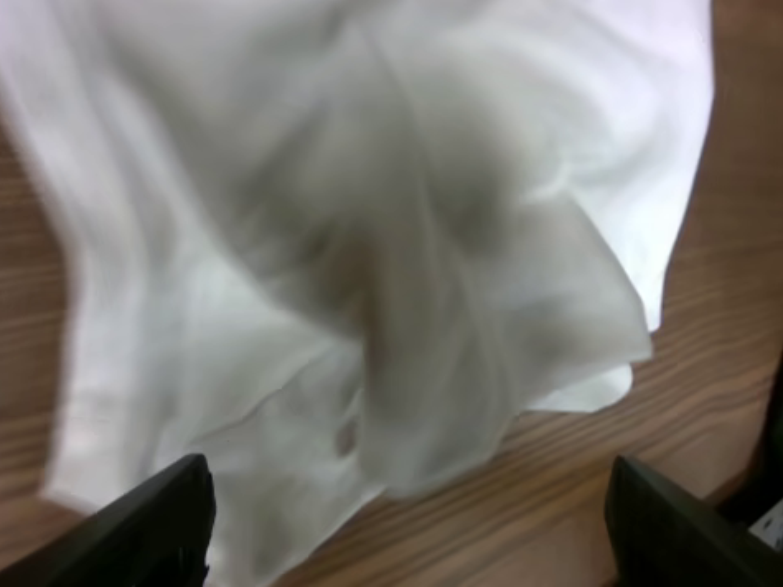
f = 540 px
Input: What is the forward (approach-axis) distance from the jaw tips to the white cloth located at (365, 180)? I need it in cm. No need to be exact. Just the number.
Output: 9
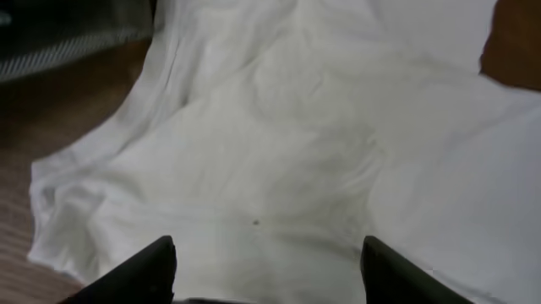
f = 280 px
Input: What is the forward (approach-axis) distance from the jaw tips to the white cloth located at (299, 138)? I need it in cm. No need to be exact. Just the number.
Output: 16
